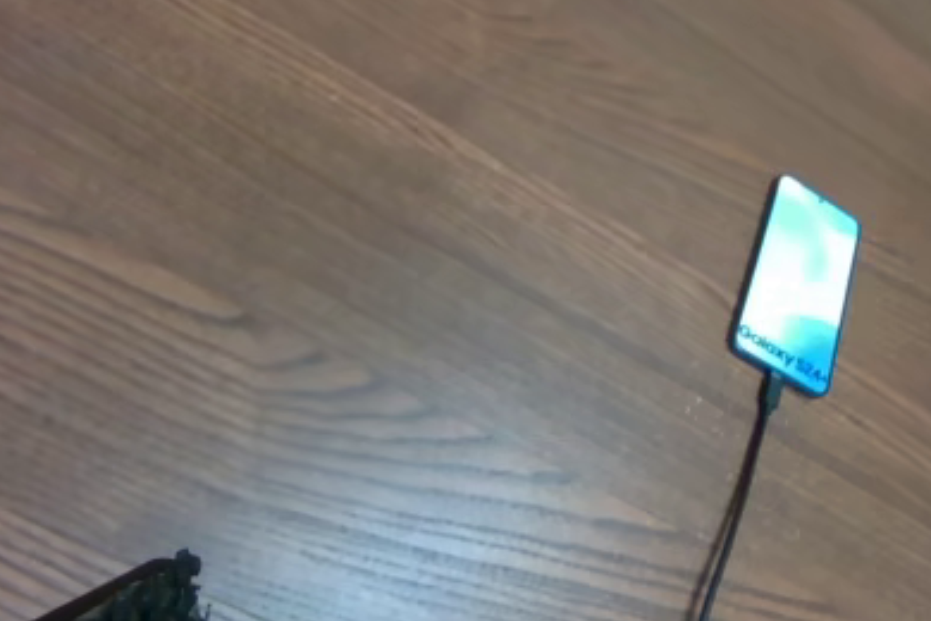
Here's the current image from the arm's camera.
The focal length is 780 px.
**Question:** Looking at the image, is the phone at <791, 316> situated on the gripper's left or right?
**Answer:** Going by the photo, right.

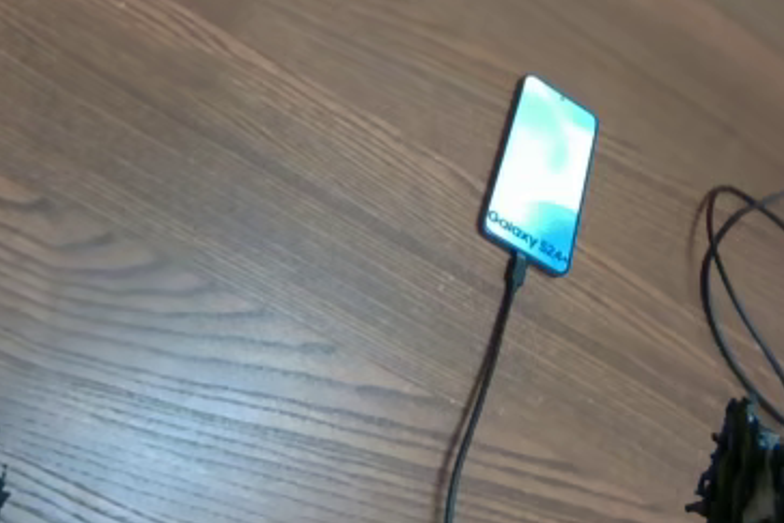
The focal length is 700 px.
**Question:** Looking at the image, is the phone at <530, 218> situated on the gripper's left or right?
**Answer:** Going by the photo, right.

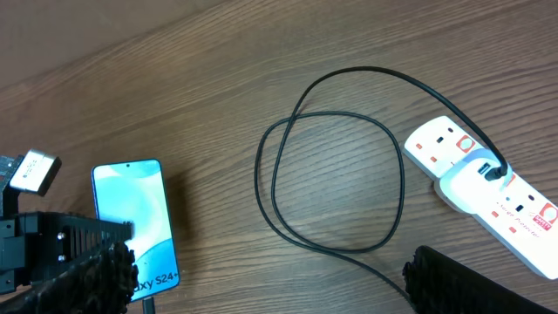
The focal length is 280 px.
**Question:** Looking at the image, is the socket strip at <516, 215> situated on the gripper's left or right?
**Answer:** Going by the photo, right.

